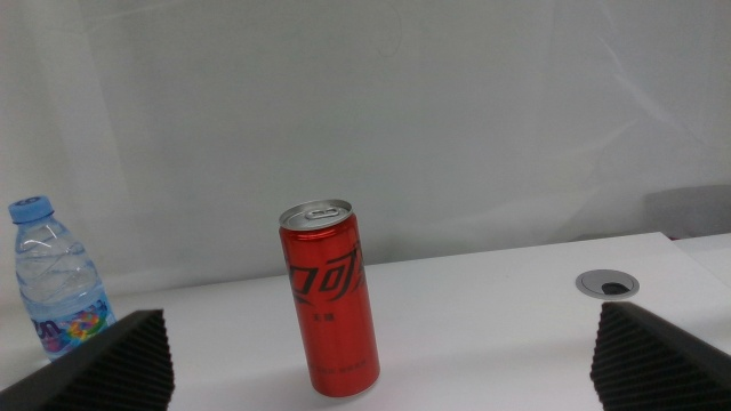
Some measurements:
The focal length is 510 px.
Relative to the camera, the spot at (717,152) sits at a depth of twenty-four inches.
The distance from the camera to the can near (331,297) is fourteen inches.
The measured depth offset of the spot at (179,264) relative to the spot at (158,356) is twenty inches.
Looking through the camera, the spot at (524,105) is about twenty-three inches away.
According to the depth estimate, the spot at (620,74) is twenty-three inches from the camera.
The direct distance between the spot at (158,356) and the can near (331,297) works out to ten inches.
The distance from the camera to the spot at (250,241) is twenty-four inches.
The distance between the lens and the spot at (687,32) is twenty-two inches.
